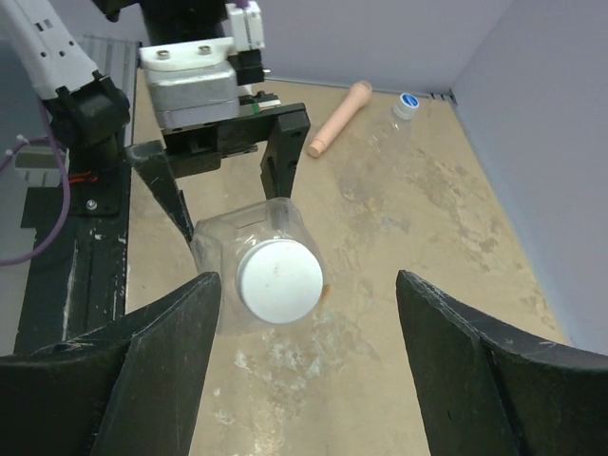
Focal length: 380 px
- If you flipped this picture across its vertical axis, on which side of the white cap at <277, 279> would the blue cap at <408, 103> be: right or left?
(A) right
(B) left
- B
- If the robot clears objects from left to right in the image, which does it pick first, the blue cap at <408, 103> or the white cap at <277, 279>?
(A) the blue cap
(B) the white cap
- B
- Sorting items by how far they are from the camera, closest first, does the white cap at <277, 279> come after the blue cap at <408, 103>?
(A) yes
(B) no
- B
